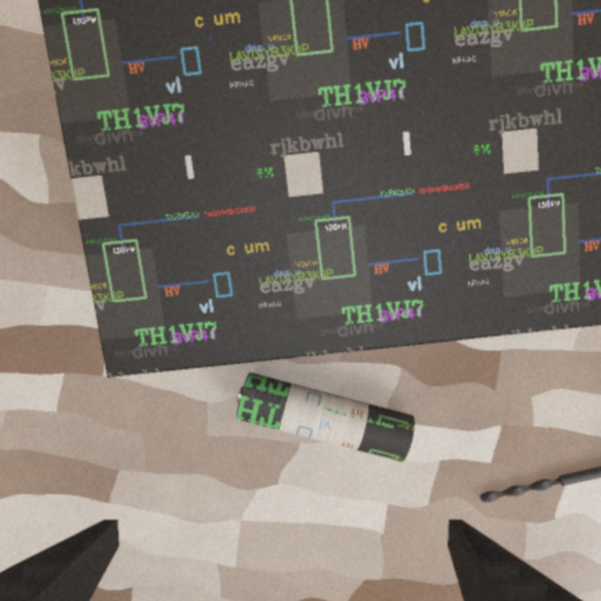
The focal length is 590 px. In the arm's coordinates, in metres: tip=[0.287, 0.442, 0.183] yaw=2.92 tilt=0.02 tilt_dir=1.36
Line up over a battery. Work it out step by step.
Battery: at (326, 417)
Where the gripper would land: (303, 406)
Error right in the image ~ 0.008 m
Error up in the image ~ -0.004 m
Image right, in the arm's axes = (cos(yaw), sin(yaw)) = (cos(2.92), sin(2.92)) = (-0.976, 0.220)
Image up, in the arm's axes = (-sin(yaw), cos(yaw)) = (-0.220, -0.976)
Move = error right * image right + error up * image up = 0.008 * (-0.976, 0.220) + (-0.004) * (-0.220, -0.976) = (-0.007, 0.006) m
Target = tip + move = (0.287, 0.442) + (-0.007, 0.006) = (0.280, 0.448) m
Length of the move = sqrt((-0.007)**2 + 0.006**2) = 0.009 m
Lined up before moving (within 0.02 m)? 0.009 < 0.02, so yes
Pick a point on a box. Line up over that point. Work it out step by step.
Box: at (378, 171)
Where the gripper would land: (303, 406)
Error right in the image ~ 0.021 m
Error up in the image ~ 0.079 m
Image right, in the arm's axes = (cos(yaw), sin(yaw)) = (cos(2.92), sin(2.92)) = (-0.976, 0.220)
Image up, in the arm's axes = (-sin(yaw), cos(yaw)) = (-0.220, -0.976)
Move = error right * image right + error up * image up = 0.021 * (-0.976, 0.220) + 0.079 * (-0.220, -0.976) = (-0.038, -0.072) m
Target = tip + move = (0.287, 0.442) + (-0.038, -0.072) = (0.249, 0.370) m
Length of the move = sqrt((-0.038)**2 + (-0.072)**2) = 0.081 m
Lined up before moving (within 0.02 m)? 0.081 >= 0.02, so no
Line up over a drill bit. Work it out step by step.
Drill bit: at (558, 481)
Where the gripper would land: (303, 406)
Error right in the image ~ 0.101 m
Error up in the image ~ -0.035 m
Image right, in the arm's axes = (cos(yaw), sin(yaw)) = (cos(2.92), sin(2.92)) = (-0.976, 0.220)
Image up, in the arm's axes = (-sin(yaw), cos(yaw)) = (-0.220, -0.976)
Move = error right * image right + error up * image up = 0.101 * (-0.976, 0.220) + (-0.035) * (-0.220, -0.976) = (-0.091, 0.056) m
Target = tip + move = (0.287, 0.442) + (-0.091, 0.056) = (0.196, 0.498) m
Length of the move = sqrt((-0.091)**2 + 0.056**2) = 0.107 m
Lined up before moving (within 0.02 m)? 0.107 >= 0.02, so no
